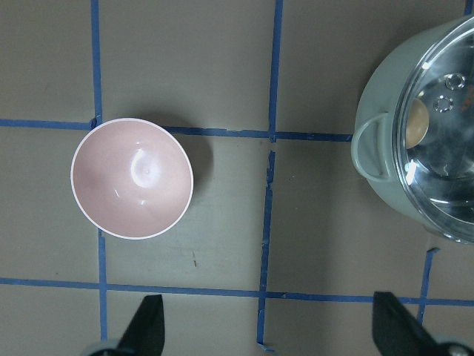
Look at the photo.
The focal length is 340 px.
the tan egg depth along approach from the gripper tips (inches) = 10
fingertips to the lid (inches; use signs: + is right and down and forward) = (9, -3, 11)
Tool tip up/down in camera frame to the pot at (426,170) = up
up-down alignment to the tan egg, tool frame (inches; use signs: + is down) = -4
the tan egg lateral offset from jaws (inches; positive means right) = 8
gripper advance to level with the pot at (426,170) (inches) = 11
